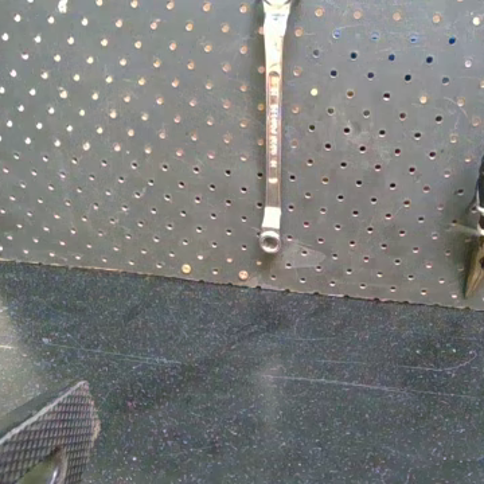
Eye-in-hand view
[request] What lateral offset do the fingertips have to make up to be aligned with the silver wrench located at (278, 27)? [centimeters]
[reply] 2.7 cm left
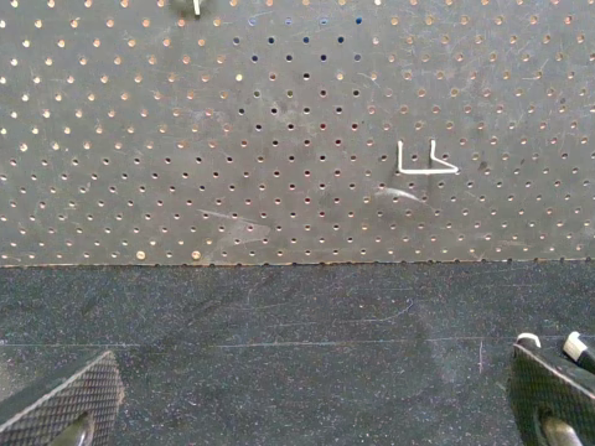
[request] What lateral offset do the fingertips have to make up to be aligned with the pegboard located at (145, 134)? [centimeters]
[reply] 14.6 cm left
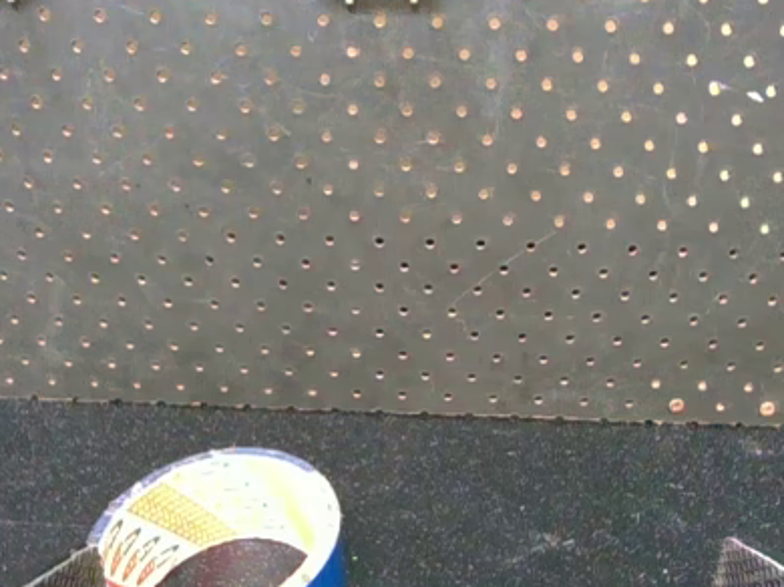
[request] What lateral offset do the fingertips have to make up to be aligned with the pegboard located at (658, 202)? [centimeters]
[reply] 11.5 cm right
